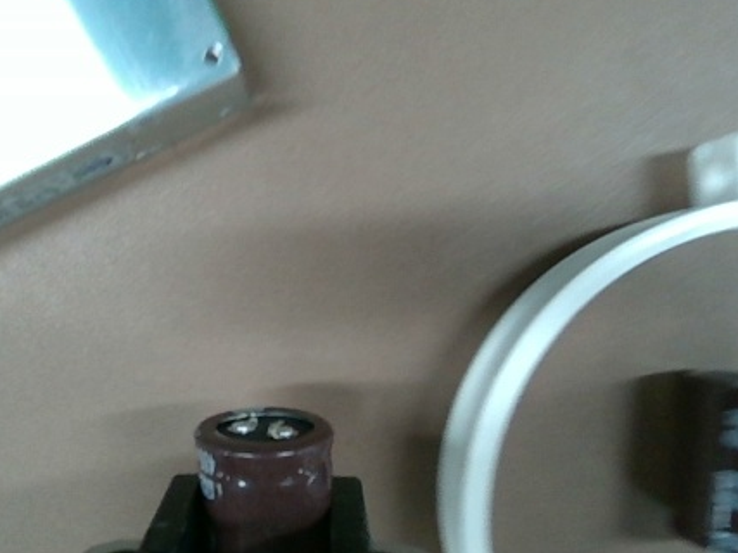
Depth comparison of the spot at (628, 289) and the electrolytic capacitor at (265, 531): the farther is the spot at (628, 289).
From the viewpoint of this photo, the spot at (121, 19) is 14.5 centimeters away.
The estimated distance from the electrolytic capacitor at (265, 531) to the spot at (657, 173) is 15.1 centimeters.
